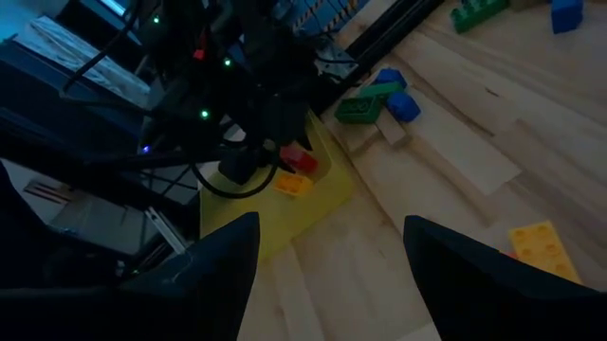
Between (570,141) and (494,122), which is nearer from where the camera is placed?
(570,141)

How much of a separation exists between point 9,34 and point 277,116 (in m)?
4.304

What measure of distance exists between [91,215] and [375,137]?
12.516 ft

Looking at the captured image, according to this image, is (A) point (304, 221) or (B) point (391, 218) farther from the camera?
(A) point (304, 221)

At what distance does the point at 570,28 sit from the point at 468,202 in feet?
0.742

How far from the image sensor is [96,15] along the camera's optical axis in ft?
13.454

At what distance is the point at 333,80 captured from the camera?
0.540 meters

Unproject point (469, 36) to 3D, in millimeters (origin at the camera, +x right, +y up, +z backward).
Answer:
(227, 191, -428)

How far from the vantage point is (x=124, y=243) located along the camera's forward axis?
2891 millimetres

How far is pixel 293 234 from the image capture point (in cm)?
45.0

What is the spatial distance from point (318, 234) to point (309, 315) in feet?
0.342

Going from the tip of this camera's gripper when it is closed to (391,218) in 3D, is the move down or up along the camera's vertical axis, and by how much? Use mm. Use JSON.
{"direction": "down", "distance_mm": 36}

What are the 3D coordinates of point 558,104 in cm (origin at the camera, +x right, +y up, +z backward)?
(25.5, 6.9, -31.0)

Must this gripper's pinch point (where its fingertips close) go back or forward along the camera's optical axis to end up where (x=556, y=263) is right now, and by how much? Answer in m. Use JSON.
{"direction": "forward", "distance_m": 0.126}

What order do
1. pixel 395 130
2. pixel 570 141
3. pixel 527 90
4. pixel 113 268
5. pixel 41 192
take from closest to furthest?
pixel 570 141 → pixel 527 90 → pixel 395 130 → pixel 113 268 → pixel 41 192

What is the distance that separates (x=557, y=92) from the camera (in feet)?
1.035

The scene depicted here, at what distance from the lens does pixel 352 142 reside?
457mm

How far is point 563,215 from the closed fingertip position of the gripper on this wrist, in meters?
0.262

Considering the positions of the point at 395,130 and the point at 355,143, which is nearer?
the point at 395,130

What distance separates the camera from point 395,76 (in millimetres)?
439

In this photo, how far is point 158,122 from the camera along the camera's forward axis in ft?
1.041

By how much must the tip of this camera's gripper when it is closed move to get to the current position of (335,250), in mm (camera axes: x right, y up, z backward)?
(26, -82, -288)

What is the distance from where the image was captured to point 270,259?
1.522 ft

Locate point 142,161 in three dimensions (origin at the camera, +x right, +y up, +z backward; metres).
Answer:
(-0.271, 0.019, -0.508)

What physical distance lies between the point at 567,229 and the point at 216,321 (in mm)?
305

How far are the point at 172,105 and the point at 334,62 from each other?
0.330 meters

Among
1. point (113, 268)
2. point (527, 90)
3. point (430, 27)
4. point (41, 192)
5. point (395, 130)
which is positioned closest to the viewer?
point (527, 90)
